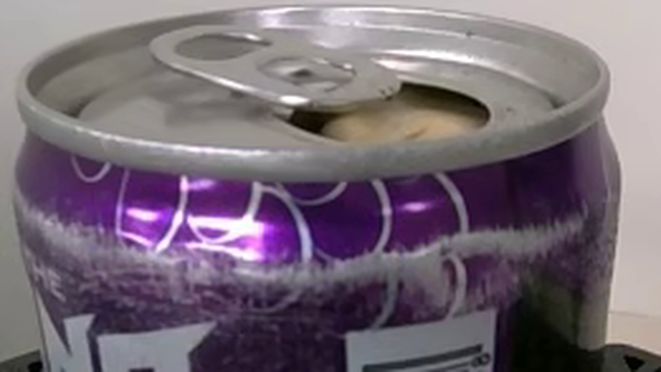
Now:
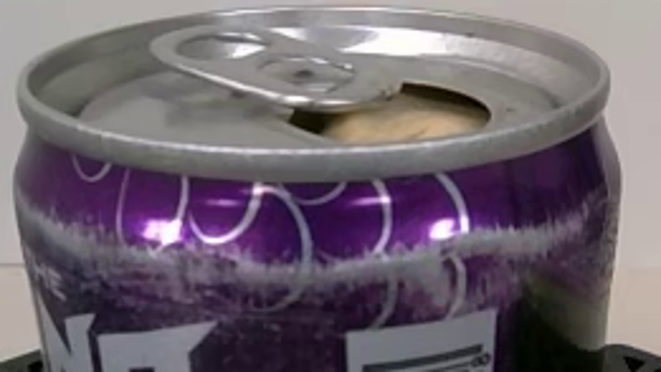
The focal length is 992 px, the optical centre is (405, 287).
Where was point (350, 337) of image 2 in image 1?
moved
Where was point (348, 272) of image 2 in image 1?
moved
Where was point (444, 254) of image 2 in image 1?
moved
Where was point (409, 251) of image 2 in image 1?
moved
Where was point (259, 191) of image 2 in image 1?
moved
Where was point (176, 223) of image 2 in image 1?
moved
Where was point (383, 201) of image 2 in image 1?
moved
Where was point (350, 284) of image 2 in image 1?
moved
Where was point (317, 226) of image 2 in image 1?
moved
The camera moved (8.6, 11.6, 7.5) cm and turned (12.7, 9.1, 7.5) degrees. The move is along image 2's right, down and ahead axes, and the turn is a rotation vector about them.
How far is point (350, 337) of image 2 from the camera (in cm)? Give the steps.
Same point in image 1: it moved, so can't triangulate
Depth by eye: about 7.7 cm
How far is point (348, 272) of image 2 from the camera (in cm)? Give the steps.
Same point in image 1: it moved, so can't triangulate
Depth by eye: about 7.5 cm
